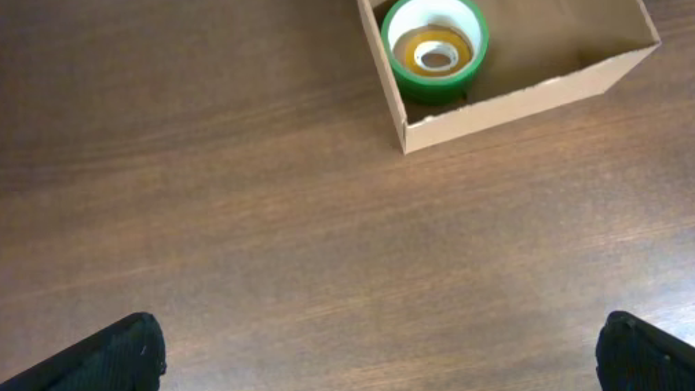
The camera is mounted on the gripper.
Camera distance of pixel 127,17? I'd say 47.3 cm.
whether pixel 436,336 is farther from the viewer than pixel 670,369 yes
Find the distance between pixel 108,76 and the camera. Roughly 46.5 cm from the viewpoint.
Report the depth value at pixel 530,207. I'd estimate 38.5 cm.
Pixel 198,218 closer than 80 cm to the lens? yes
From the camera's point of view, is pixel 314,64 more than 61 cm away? no
